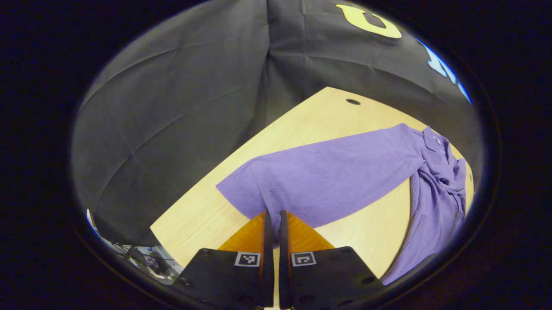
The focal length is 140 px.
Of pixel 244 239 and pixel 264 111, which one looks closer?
pixel 244 239

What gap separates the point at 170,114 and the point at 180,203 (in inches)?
19.07

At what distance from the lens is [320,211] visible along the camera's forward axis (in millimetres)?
155

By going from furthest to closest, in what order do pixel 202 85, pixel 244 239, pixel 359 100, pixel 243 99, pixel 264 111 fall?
pixel 264 111
pixel 243 99
pixel 202 85
pixel 359 100
pixel 244 239

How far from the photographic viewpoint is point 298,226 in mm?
110

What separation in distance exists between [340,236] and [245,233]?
11.2 centimetres

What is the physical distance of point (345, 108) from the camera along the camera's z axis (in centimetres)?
36.9

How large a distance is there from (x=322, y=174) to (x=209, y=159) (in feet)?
2.248

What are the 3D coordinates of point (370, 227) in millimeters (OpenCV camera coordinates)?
(124, 103, 125)

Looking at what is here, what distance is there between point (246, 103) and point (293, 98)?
1.031 feet

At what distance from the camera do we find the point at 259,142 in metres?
0.258

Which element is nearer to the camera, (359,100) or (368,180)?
(368,180)

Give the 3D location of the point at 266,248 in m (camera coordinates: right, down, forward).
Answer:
(-0.006, 0.072, 0.077)

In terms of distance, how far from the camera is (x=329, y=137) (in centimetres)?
25.9

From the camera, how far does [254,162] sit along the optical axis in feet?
0.696

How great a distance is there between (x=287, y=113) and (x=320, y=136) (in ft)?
0.416

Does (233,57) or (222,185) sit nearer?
(222,185)

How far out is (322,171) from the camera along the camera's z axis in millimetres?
198

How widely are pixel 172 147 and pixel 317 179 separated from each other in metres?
0.611

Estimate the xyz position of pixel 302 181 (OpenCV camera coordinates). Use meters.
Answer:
(0.039, 0.038, 0.187)

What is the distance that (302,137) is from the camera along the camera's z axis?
0.261 metres

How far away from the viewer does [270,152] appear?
234mm

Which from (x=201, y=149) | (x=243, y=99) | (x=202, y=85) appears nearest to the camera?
(x=202, y=85)
